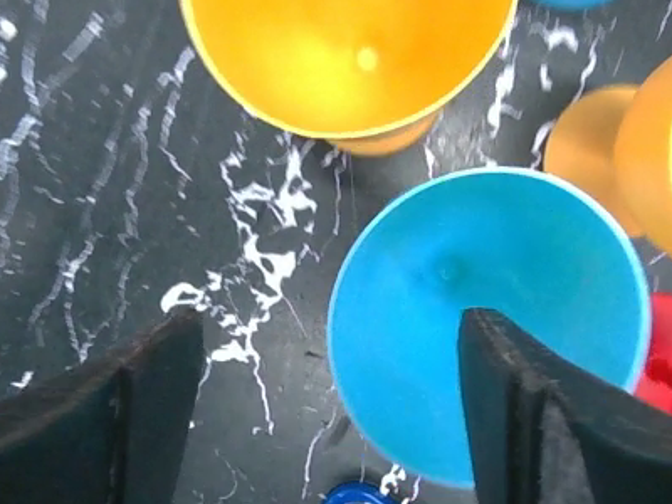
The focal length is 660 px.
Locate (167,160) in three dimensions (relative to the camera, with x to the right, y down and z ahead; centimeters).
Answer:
(-8.6, -4.7, 33.9)

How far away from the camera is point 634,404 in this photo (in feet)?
0.288

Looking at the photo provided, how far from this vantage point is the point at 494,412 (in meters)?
0.114

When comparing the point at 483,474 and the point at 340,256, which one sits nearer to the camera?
the point at 483,474

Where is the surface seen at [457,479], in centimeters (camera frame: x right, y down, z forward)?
(3.2, 5.9, 17.2)

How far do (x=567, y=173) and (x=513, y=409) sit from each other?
0.795ft

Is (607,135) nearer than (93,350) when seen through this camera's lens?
Yes

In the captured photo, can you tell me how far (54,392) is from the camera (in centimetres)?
9.4

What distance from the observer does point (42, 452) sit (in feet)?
0.241

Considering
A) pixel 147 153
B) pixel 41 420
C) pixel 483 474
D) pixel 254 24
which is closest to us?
pixel 41 420

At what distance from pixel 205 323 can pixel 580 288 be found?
207 mm

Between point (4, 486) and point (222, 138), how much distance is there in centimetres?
28.4

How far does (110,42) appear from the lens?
33.6cm

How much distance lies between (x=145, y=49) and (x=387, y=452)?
0.248m

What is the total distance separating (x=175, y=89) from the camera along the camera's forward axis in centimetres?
33.5

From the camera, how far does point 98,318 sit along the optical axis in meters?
0.351

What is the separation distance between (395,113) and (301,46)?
2.63 inches

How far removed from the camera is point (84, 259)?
0.348 m

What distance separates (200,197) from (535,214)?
196 millimetres

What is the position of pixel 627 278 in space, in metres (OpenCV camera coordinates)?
(0.077, 0.007, 0.172)

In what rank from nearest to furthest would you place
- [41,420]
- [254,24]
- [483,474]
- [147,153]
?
1. [41,420]
2. [483,474]
3. [254,24]
4. [147,153]

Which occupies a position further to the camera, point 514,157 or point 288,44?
point 514,157

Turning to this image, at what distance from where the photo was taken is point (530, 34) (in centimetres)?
31.8
